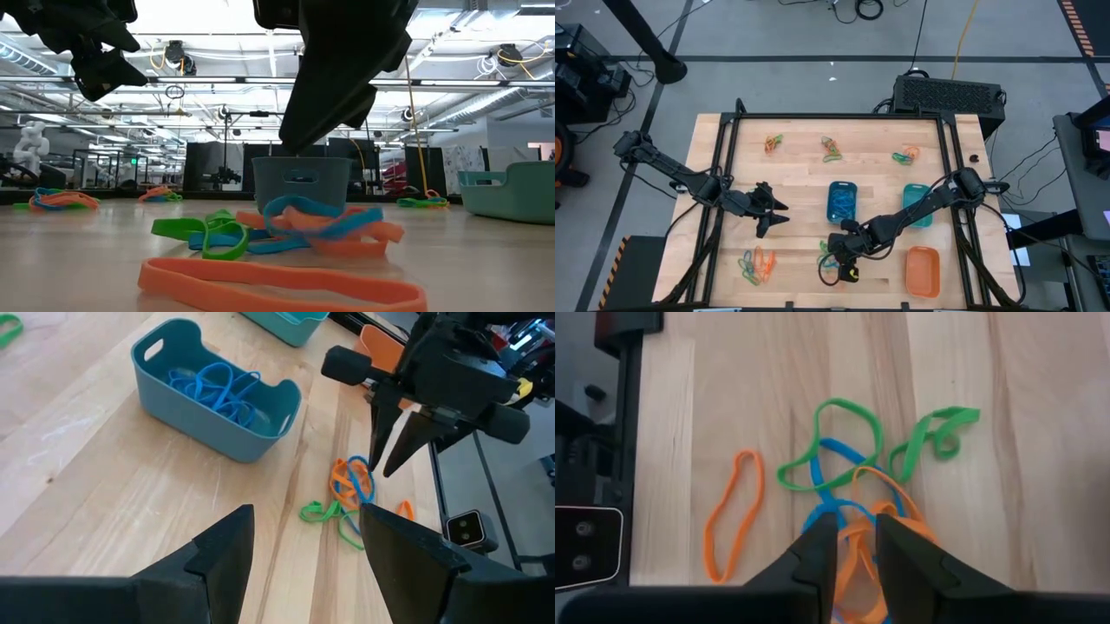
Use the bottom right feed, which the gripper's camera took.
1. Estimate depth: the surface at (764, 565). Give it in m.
0.170 meters
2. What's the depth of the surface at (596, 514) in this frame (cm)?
17.0 centimeters
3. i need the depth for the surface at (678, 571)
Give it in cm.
18.1 centimeters
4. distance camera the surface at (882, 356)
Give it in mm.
175 millimeters
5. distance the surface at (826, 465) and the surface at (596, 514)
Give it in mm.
136 millimeters
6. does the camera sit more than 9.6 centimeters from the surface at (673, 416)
yes
